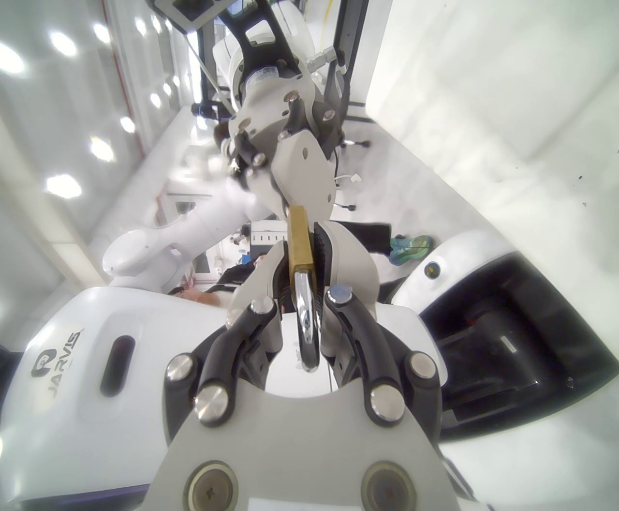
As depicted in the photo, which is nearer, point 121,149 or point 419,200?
point 419,200

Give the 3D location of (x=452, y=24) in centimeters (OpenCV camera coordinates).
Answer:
(18.6, -28.1, 27.6)

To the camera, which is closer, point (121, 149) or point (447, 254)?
point (447, 254)

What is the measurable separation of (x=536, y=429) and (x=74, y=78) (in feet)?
16.487

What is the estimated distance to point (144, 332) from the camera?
0.286 metres

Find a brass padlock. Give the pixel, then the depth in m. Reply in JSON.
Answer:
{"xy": [301, 237], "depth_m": 0.106}

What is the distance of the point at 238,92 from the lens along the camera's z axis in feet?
0.694

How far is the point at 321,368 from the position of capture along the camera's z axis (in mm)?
320

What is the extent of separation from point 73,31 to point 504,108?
481.5 cm

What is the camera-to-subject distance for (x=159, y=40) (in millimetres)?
3922

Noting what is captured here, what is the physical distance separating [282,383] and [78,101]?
182.08 inches

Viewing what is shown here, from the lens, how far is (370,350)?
0.068m

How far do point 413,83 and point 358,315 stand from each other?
16.34 inches

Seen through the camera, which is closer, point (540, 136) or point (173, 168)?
point (540, 136)

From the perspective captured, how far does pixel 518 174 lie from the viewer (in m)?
0.213

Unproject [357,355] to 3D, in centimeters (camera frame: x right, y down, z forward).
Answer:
(1.5, 3.5, 7.1)

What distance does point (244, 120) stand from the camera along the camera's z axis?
0.581ft

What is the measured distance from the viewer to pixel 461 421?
1.869 feet
